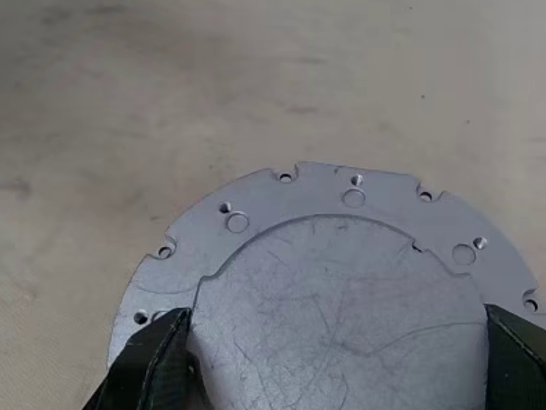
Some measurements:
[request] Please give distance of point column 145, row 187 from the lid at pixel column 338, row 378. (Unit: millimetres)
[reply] 88 millimetres
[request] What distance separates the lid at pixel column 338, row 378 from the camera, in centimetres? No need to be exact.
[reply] 9 centimetres
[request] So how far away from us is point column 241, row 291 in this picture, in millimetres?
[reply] 102 millimetres
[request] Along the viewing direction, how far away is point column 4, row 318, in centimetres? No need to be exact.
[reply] 14 centimetres
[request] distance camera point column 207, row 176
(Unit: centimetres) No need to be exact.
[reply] 16 centimetres
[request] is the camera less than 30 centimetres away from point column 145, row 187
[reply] yes
